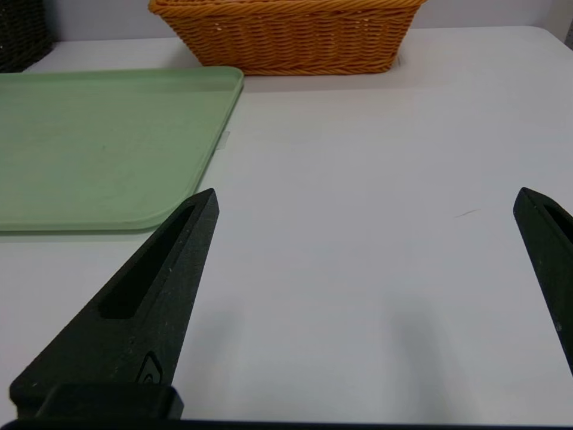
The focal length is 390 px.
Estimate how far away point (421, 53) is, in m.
0.498
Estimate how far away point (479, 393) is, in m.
0.177
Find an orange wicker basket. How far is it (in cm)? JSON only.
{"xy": [265, 36], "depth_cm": 41.5}
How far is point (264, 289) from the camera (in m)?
0.226
